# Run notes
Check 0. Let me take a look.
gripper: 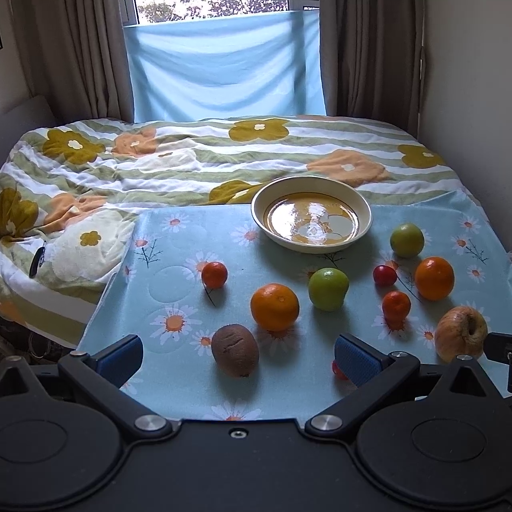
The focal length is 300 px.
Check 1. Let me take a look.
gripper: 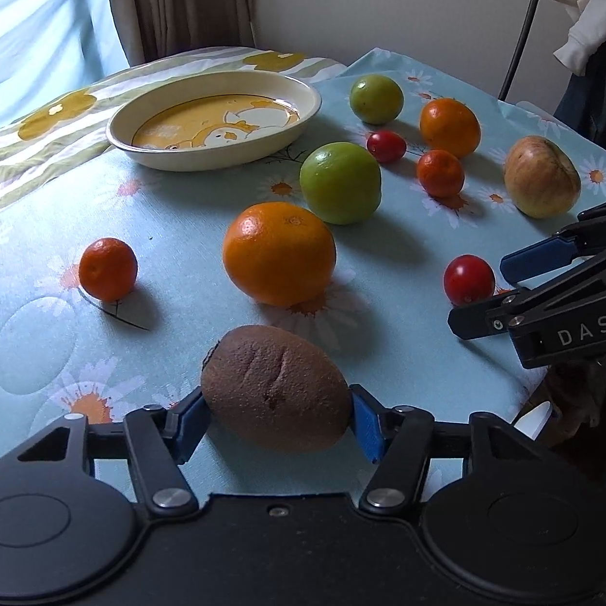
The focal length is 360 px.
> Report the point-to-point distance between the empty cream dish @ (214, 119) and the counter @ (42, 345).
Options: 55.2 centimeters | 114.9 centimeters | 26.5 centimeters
26.5 centimeters
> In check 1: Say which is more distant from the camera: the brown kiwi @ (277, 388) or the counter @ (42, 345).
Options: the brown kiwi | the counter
the counter
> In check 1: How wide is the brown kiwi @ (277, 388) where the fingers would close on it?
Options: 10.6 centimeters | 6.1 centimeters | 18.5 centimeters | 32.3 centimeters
6.1 centimeters
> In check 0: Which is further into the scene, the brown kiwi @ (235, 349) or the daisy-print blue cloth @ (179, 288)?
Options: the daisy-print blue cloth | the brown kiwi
the daisy-print blue cloth
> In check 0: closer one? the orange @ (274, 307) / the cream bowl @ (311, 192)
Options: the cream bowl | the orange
the orange
